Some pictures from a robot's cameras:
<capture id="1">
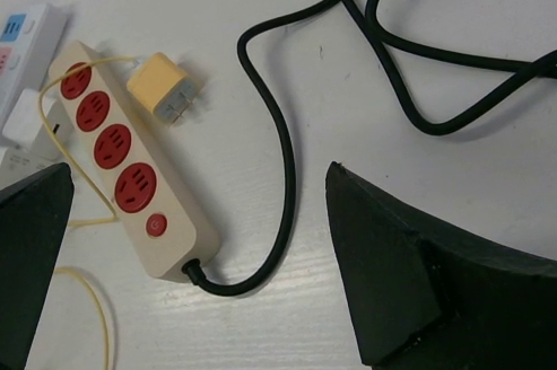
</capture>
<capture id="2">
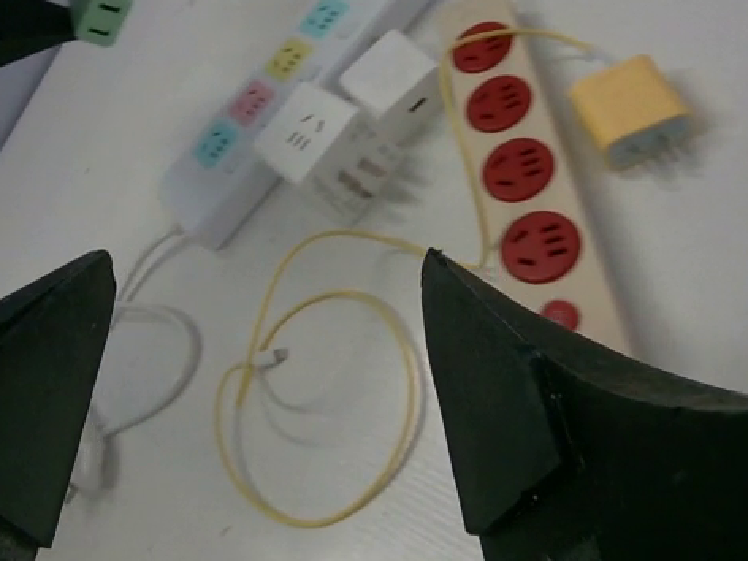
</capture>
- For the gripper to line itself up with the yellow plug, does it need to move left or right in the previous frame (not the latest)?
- Left
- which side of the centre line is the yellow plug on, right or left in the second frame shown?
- Right
